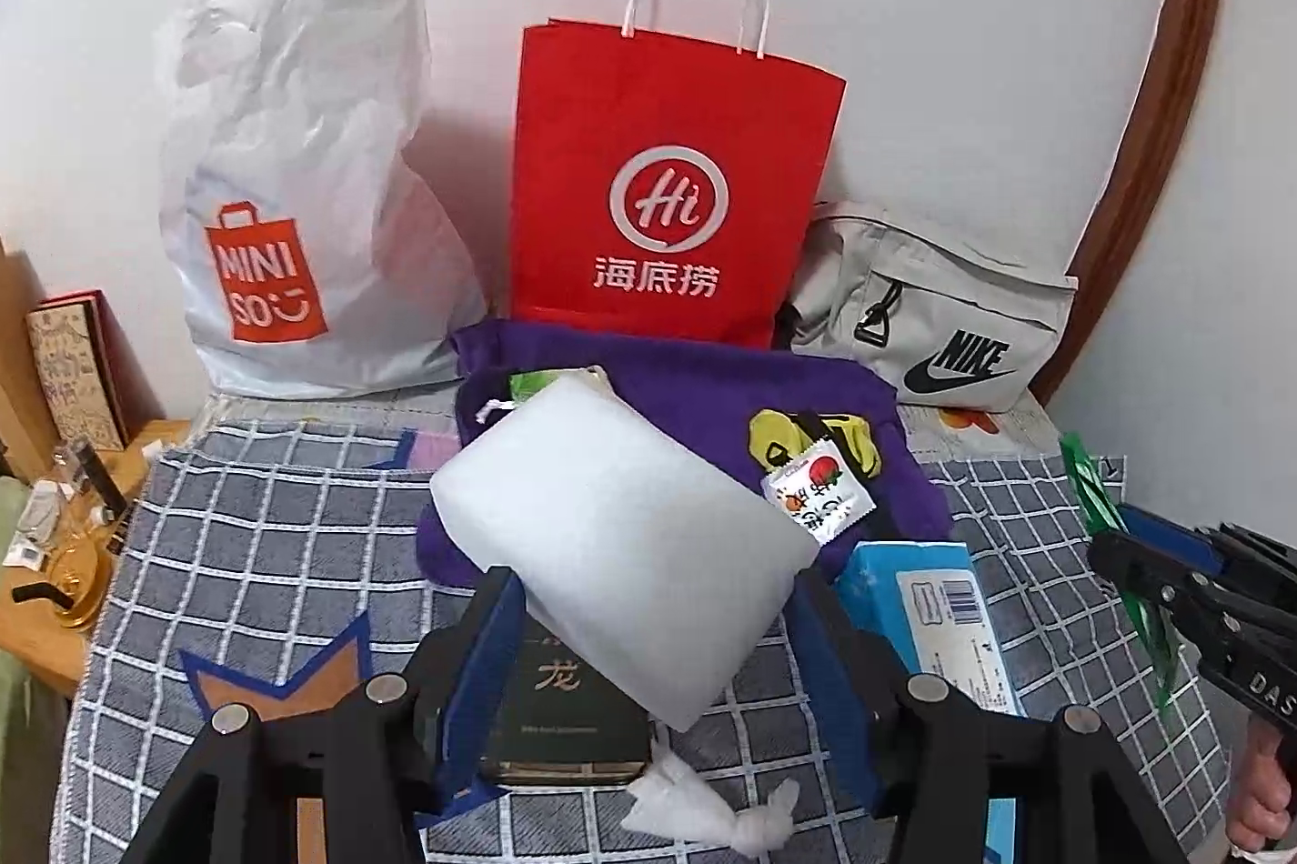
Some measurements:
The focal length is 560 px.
Input: Is the width of the white foam block seen at x=654, y=562 shorter than 9.6 cm?
Output: Yes.
Input: would the white foam block seen at x=654, y=562 travel farther from the camera or closer to it on its way to the white tissue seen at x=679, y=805?
Output: Farther.
Input: Say whether the white foam block seen at x=654, y=562 appears up or down from the white tissue in the image.
Output: Up.
